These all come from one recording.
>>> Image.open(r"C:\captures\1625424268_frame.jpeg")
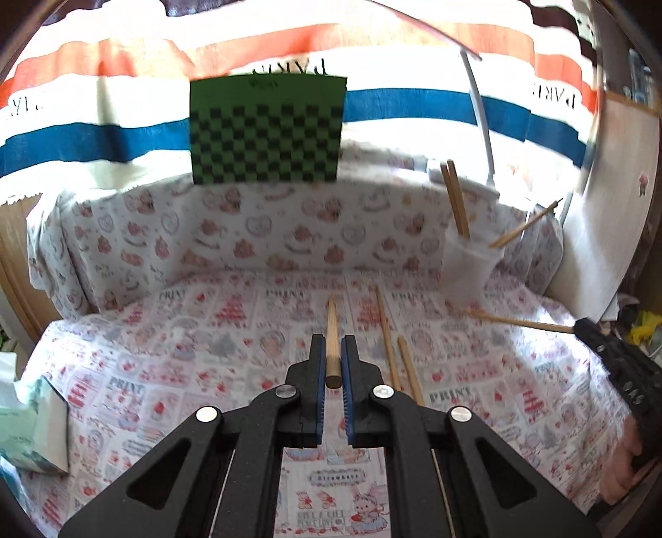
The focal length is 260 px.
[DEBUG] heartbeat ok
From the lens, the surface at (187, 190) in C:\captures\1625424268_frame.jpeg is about 28.0 cm away.
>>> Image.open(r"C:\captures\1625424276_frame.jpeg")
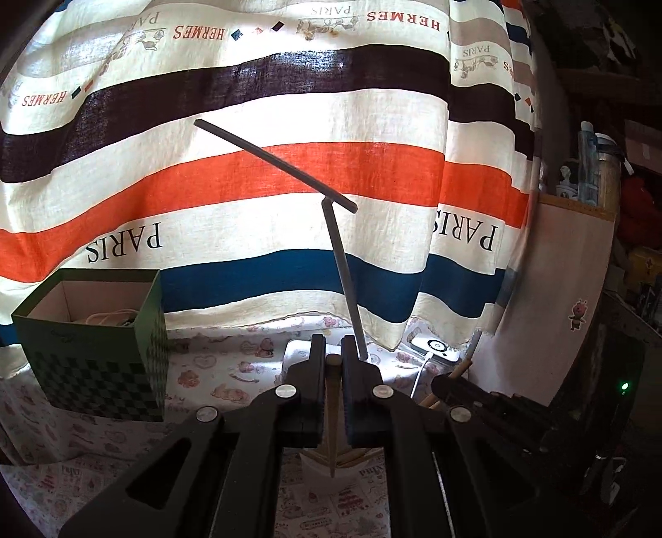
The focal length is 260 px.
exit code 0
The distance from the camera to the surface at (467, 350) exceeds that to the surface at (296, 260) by 10.3 cm.
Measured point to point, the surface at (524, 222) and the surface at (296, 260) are 38.1 cm apart.
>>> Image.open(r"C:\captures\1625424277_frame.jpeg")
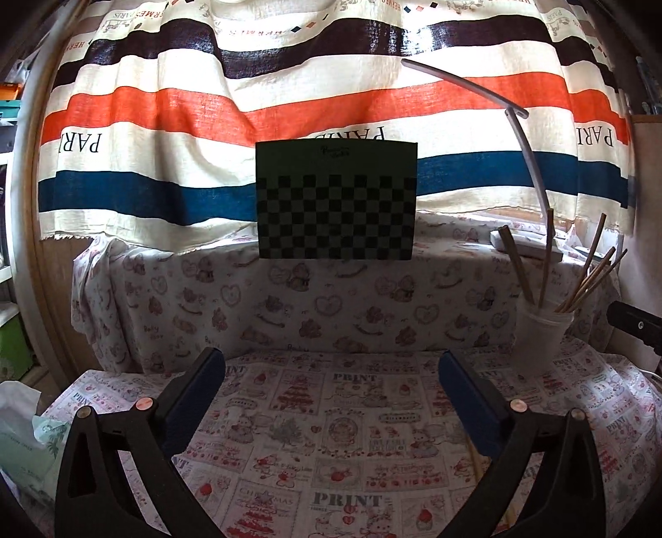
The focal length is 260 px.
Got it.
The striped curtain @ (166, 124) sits 24.7 cm from the camera.
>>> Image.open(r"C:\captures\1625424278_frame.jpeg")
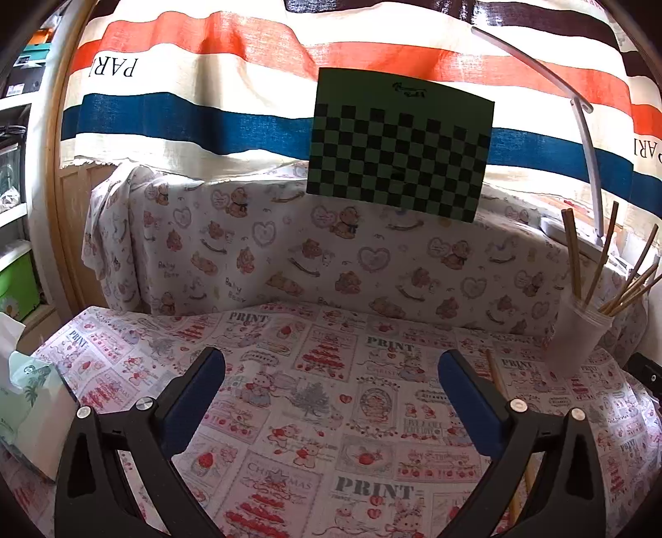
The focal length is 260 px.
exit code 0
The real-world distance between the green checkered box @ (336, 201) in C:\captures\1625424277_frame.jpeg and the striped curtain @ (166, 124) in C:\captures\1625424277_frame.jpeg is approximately 26.3 cm.
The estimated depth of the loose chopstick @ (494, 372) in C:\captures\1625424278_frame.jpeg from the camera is 23.2 cm.
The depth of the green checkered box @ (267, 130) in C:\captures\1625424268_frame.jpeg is 23.7 cm.
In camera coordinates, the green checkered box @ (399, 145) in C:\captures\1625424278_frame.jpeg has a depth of 20.5 cm.
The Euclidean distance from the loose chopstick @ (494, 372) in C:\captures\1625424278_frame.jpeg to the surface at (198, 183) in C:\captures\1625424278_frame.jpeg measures 42.6 cm.
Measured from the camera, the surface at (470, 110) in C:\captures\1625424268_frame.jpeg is 32.1 cm away.
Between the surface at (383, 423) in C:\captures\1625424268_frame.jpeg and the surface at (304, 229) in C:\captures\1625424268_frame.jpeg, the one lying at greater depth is the surface at (304, 229) in C:\captures\1625424268_frame.jpeg.
